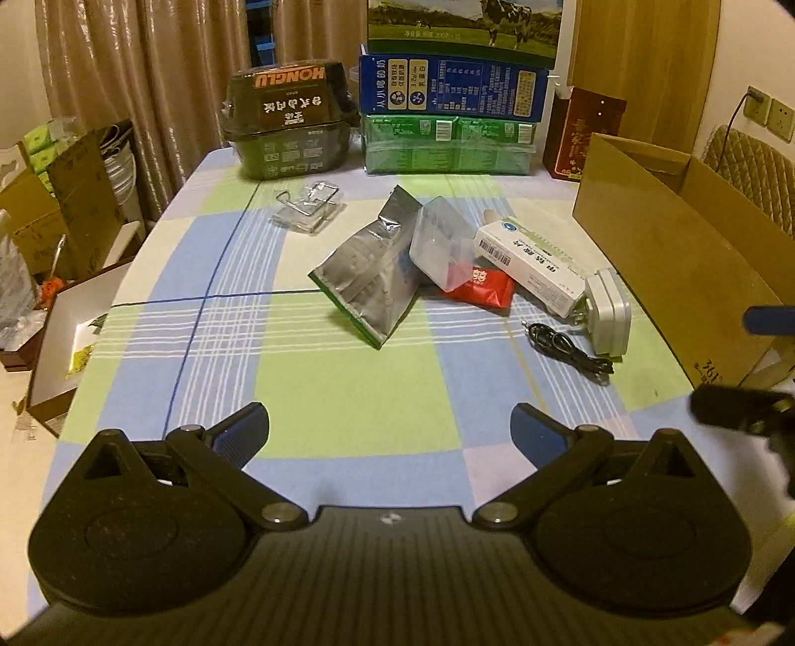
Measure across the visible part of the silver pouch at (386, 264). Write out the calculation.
Physical size ≈ 7.9 cm
Endpoints: (354, 233), (417, 295)
Size in pixels = √((417 − 354)² + (295 − 233)²) = 88 px
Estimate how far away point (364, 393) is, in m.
0.268
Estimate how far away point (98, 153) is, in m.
0.865
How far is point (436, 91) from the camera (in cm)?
44.2
